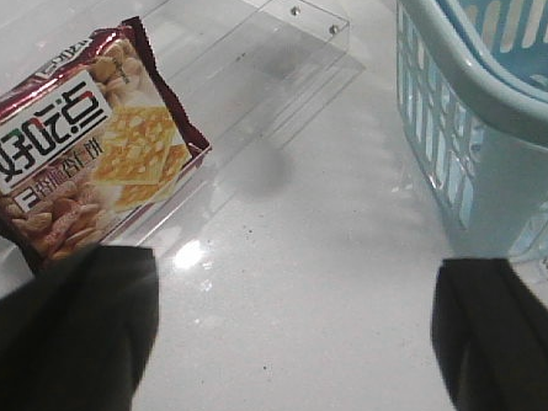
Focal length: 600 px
proximity winner the spot at 177,211 vs the spot at 505,268:
The spot at 505,268
distance from camera to the spot at 262,319:
40 cm
depth at the spot at 218,403:
37 cm
viewer distance to the spot at 11,357:
8 cm
depth of the spot at 378,243:
42 cm
